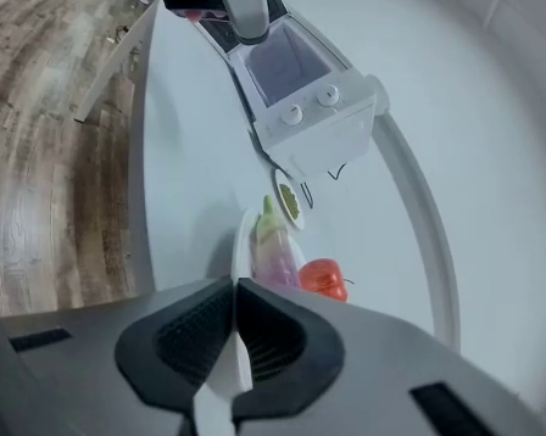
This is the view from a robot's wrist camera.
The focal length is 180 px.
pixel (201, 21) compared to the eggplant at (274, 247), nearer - the eggplant at (274, 247)
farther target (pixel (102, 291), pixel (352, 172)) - pixel (352, 172)
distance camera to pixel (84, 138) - 557 mm
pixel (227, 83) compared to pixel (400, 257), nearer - pixel (227, 83)
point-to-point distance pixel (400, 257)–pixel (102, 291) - 1742 mm
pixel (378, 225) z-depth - 1307 mm
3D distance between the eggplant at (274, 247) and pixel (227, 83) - 433 mm
